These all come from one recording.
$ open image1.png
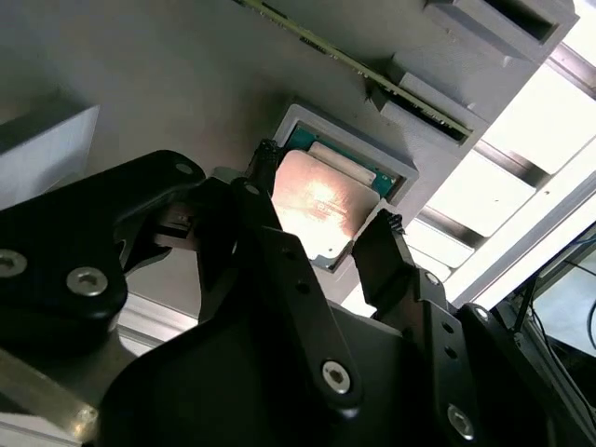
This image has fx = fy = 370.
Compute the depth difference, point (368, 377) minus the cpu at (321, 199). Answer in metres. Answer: -0.074
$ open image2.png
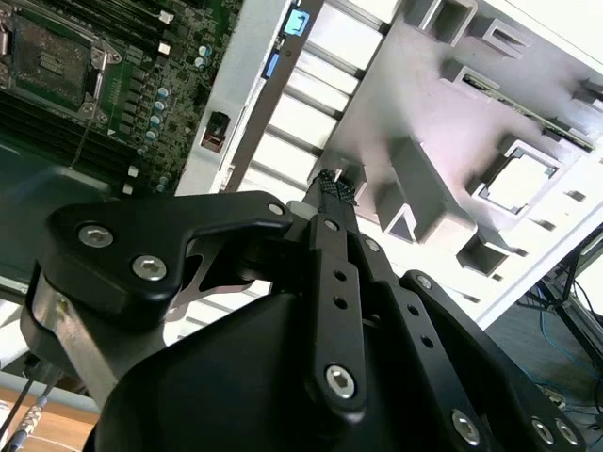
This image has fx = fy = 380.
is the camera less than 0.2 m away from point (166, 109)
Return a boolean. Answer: False
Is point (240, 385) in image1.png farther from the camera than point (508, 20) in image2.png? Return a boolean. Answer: False
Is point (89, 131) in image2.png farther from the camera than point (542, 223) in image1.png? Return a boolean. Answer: True
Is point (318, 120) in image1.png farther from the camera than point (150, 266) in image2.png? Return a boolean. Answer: True
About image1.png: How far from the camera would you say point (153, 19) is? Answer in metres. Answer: 0.130
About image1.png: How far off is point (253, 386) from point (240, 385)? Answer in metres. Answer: 0.002
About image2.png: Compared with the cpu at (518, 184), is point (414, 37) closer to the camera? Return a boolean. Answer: True
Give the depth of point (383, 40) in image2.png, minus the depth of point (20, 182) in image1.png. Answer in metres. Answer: 0.182
